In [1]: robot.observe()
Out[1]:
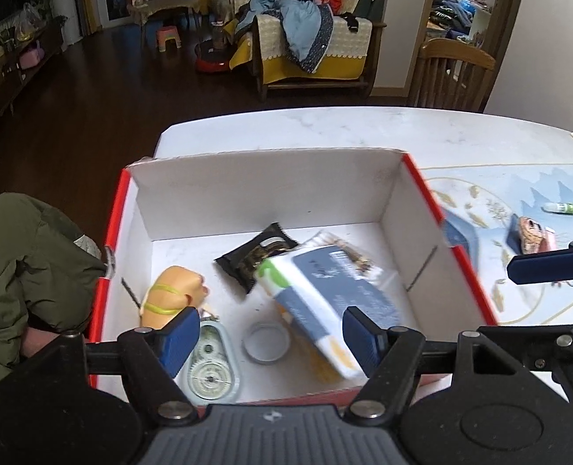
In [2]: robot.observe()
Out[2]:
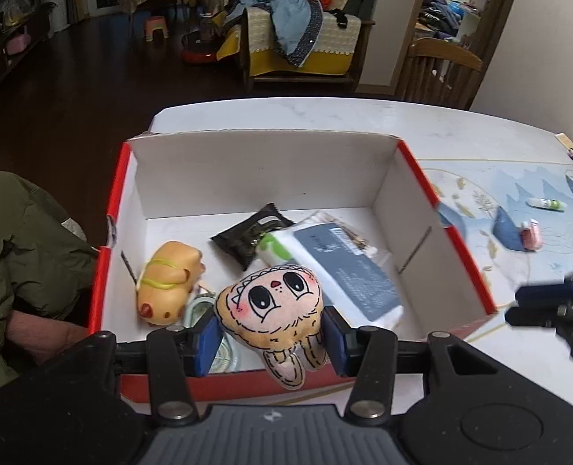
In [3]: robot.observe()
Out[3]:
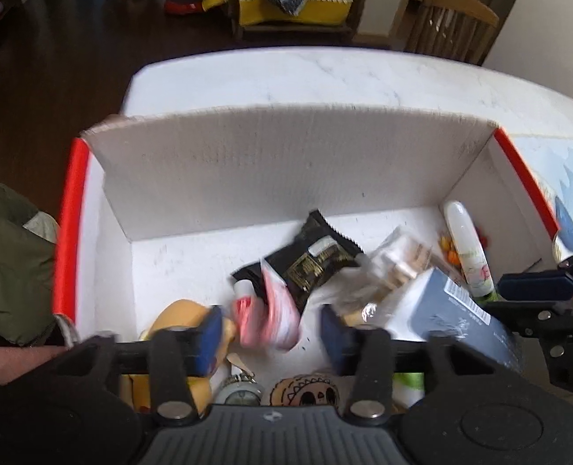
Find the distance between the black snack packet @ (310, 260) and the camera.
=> about 206 millimetres
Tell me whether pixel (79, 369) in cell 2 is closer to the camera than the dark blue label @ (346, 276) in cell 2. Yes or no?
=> yes
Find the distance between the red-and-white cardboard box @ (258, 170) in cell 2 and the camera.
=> about 331 millimetres
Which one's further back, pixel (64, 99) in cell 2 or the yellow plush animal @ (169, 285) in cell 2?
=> pixel (64, 99) in cell 2
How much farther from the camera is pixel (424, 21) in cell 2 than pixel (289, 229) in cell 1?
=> 2522 millimetres
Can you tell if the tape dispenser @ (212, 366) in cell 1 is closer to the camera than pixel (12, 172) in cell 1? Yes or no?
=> yes
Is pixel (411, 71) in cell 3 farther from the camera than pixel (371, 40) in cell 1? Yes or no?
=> no
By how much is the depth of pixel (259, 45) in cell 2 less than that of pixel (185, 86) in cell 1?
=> 451 millimetres
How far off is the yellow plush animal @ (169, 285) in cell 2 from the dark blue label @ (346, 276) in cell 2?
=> about 141 millimetres
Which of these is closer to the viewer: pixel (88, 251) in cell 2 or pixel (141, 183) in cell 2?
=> pixel (141, 183) in cell 2
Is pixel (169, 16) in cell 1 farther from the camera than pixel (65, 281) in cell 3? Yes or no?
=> yes
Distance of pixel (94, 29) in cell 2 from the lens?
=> about 2794 millimetres
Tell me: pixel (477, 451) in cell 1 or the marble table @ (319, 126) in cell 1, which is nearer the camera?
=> pixel (477, 451) in cell 1
